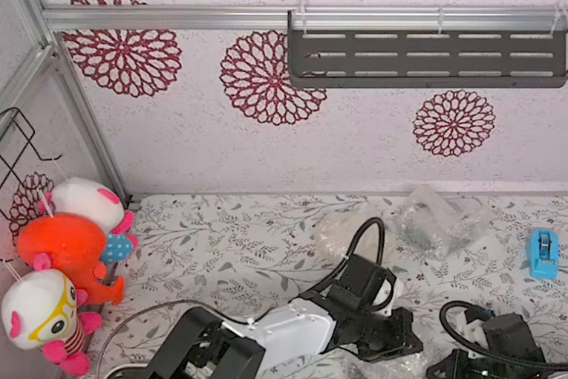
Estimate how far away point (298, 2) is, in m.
0.930
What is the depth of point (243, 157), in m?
1.208
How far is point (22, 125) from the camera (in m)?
0.861
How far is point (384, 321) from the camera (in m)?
0.850
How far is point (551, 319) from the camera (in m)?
1.042
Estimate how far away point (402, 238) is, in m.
1.148
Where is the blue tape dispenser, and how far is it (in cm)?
(544, 246), 109.8 cm
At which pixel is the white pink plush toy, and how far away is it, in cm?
(93, 200), 96.3 cm
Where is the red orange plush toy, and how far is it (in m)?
(68, 244), 0.904 m
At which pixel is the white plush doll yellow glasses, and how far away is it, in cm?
(40, 310), 81.6 cm
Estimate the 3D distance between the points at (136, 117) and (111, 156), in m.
0.125
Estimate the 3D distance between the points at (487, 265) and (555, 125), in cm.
33.1
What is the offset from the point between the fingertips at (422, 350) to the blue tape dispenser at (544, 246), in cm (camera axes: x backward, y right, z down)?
-16.5, 26.1, -17.6
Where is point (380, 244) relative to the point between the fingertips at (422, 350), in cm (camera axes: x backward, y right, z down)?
3.3, -7.3, -17.9
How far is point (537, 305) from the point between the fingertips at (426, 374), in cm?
27.1
